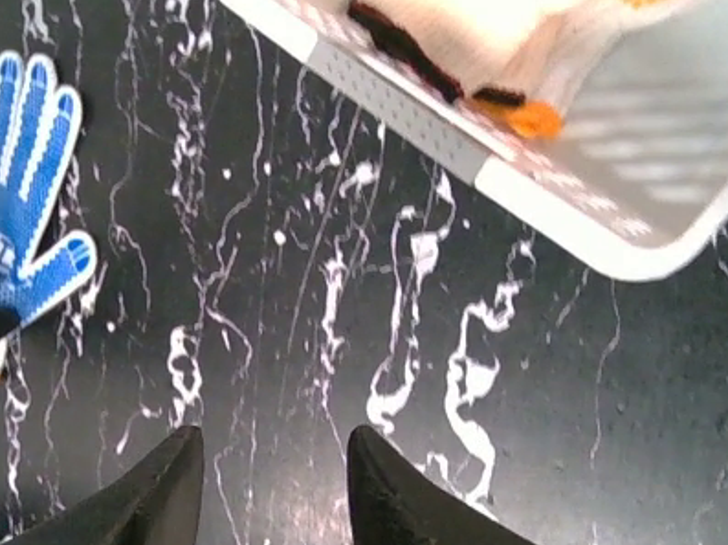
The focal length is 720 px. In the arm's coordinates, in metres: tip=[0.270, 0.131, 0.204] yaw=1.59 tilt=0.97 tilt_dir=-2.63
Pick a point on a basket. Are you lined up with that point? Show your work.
Basket: at (699, 100)
Spot straight below the gripper: (536, 373)
Error right in the image ≈ 0.059 m
Error up in the image ≈ 0.103 m
Image right, in the arm's axes = (cos(yaw), sin(yaw)) = (cos(1.59), sin(1.59)) = (-0.019, 1.000)
Image up, in the arm's axes = (-sin(yaw), cos(yaw)) = (-1.000, -0.019)
Move = error right × image right + error up × image up = 0.059 × (-0.019, 1.000) + 0.103 × (-1.000, -0.019) = (-0.104, 0.057) m
Goal = tip + move = (0.270, 0.131) + (-0.104, 0.057) = (0.166, 0.188) m
Length of the move = √((-0.104)² + 0.057²) = 0.119 m
Lined up (within 0.02 m)? 0.119 ≥ 0.02, so no
